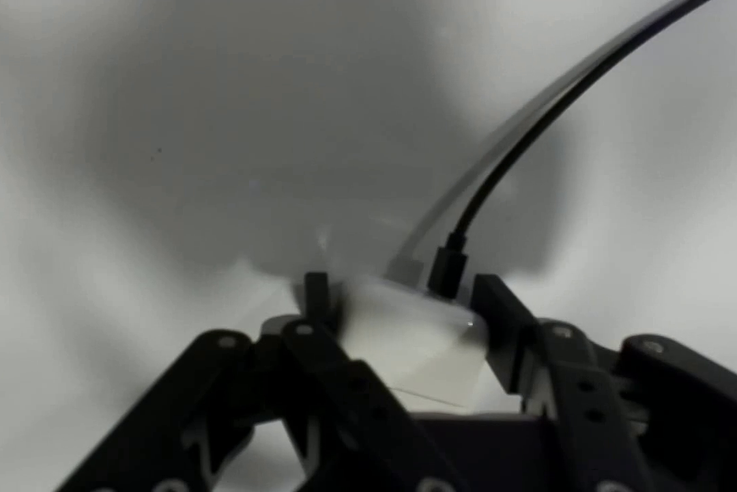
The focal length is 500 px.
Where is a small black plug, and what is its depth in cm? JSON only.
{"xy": [448, 272], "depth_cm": 16.0}
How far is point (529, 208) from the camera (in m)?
0.17
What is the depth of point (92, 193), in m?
0.17
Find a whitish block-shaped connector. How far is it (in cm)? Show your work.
Position in the image: (413, 342)
Opposite edges: (342, 324), (477, 372)
Apparent size = √((477 − 342)² + (372 − 324)²) = 143 px
True size ≈ 4.3 cm
Distance = focal length × true size ÷ apparent size = 500 × 4.3 ÷ 143 = 15.0 cm
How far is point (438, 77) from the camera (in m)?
0.17
